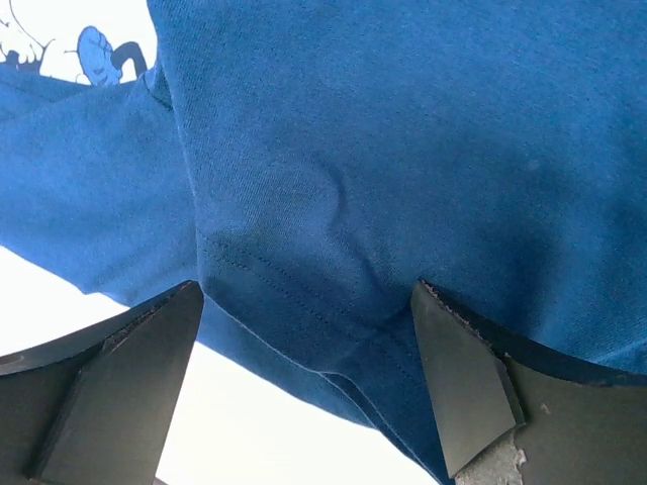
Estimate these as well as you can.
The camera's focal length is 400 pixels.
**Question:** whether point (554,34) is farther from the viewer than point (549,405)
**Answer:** Yes

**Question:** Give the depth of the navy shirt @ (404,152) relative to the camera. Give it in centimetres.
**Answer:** 12.4cm

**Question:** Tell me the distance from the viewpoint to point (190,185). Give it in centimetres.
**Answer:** 15.3cm

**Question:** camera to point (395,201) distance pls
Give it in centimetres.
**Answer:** 12.9cm

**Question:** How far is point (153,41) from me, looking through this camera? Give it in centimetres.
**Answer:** 14.0cm

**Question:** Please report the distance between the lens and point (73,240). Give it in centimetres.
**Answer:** 18.1cm

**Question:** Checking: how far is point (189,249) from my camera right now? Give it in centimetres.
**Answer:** 16.0cm

